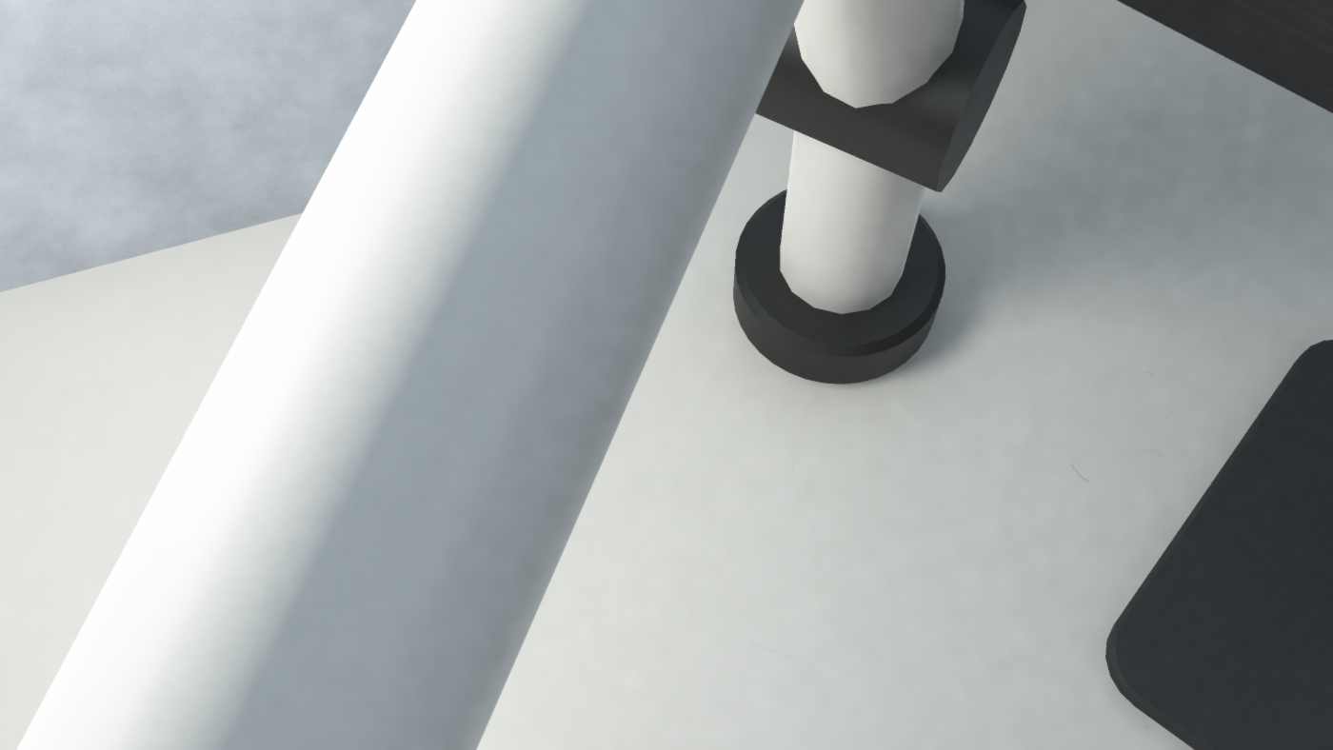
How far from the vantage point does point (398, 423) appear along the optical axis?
17.9cm

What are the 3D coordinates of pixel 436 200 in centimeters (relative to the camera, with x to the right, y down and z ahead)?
(-3.2, -2.5, 18.9)

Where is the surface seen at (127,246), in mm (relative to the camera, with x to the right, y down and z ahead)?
(-272, -64, 675)

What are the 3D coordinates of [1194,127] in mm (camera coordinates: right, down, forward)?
(282, -133, 717)

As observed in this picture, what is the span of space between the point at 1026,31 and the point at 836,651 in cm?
37.5

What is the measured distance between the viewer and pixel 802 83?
19.30 inches

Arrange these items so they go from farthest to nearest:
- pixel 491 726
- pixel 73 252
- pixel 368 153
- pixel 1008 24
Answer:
pixel 73 252
pixel 491 726
pixel 1008 24
pixel 368 153

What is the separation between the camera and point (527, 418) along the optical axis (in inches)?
7.37

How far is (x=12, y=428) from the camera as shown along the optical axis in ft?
2.096

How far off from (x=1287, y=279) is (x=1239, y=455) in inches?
4.42

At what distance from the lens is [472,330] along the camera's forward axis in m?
0.184

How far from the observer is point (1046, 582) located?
599 mm

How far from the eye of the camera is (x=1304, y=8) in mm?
1086

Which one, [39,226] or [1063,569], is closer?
[1063,569]

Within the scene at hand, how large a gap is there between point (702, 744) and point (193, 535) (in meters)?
0.419

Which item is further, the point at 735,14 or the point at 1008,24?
the point at 1008,24

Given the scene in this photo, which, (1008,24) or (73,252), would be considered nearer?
(1008,24)

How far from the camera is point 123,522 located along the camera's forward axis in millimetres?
616

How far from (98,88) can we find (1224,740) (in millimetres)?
552

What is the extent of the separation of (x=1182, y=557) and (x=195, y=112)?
0.486 m

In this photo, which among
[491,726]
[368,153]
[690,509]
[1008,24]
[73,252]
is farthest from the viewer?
[73,252]

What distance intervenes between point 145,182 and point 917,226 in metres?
0.370

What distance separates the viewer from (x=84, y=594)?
23.63 inches
